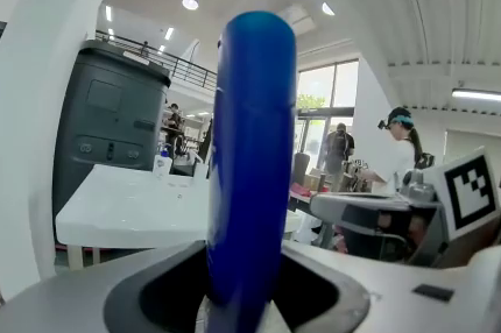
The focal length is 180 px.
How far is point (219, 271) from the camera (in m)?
0.07
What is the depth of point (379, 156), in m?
3.62
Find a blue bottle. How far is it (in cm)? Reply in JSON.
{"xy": [255, 91], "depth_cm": 5.9}
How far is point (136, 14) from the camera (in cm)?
414.5
